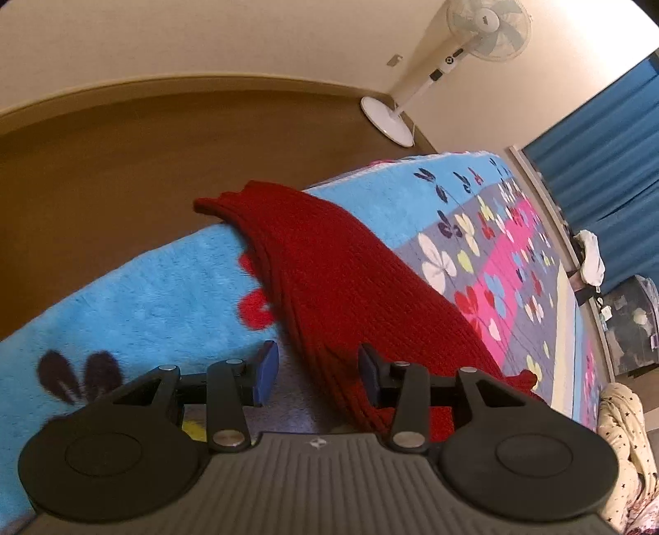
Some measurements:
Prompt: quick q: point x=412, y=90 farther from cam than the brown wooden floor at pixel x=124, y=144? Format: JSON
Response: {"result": true}

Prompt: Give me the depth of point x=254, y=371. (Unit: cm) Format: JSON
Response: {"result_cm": 10.0}

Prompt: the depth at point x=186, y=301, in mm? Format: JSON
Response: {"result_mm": 153}

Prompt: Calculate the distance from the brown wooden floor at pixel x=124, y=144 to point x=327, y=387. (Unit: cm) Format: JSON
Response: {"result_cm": 86.3}

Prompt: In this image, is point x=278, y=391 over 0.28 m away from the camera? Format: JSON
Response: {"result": false}

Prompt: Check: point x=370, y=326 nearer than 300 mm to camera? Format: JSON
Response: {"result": true}

